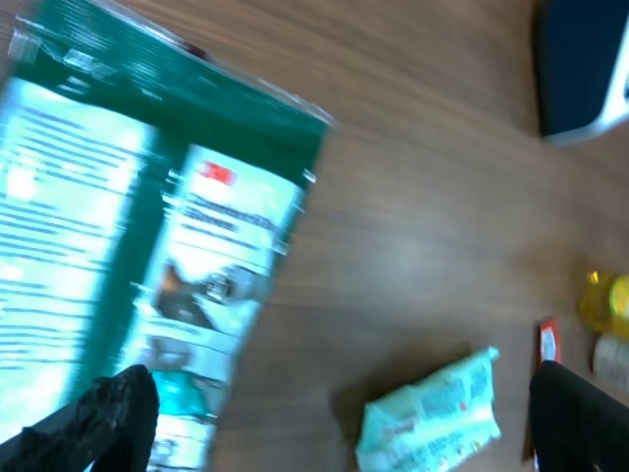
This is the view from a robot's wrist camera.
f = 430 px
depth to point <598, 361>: 42.5 cm
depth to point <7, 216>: 17.5 cm
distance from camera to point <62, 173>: 18.2 cm
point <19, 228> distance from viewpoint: 17.8 cm
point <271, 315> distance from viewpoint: 25.0 cm
